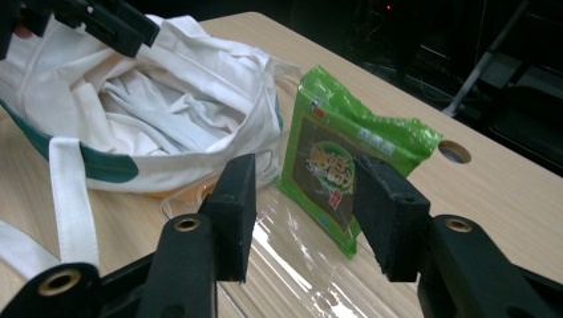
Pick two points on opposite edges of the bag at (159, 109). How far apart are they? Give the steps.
Real span: about 29.6 cm
Edge pixels: (42, 154), (282, 63)
Span in the image = sqrt((282 - 42)^2 + (154 - 63)^2) = 257 px
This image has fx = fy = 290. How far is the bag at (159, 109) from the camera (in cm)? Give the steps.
Distance from the camera = focal length * real span / span in the image = 290 * 29.6 / 257 = 33.4 cm
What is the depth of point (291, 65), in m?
0.409
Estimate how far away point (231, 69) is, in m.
0.349
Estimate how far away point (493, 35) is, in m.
1.415
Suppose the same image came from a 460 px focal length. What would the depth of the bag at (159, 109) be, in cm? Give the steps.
Distance from the camera = focal length * real span / span in the image = 460 * 29.6 / 257 = 53.0 cm
